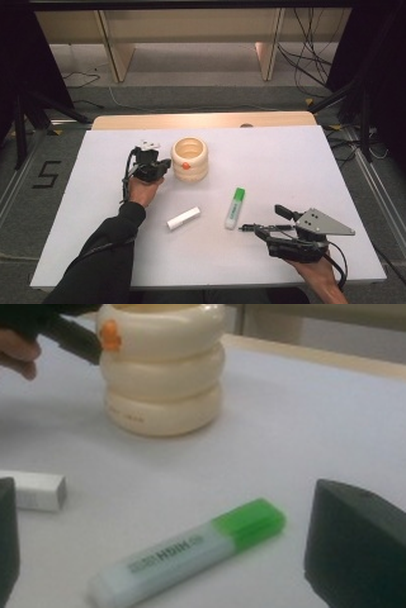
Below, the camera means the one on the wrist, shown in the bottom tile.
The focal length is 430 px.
**If I'm looking through this camera, how far away is the holder at (160,360)?
A: 0.317 meters
B: 0.471 meters**
A

**Let me check the distance from pixel (363,426) to the holder at (160,360).
A: 0.178 meters
B: 0.099 meters
C: 0.055 meters**
A

**What's the range from the camera to pixel (183,414)?
A: 0.196 meters
B: 0.336 meters**
B

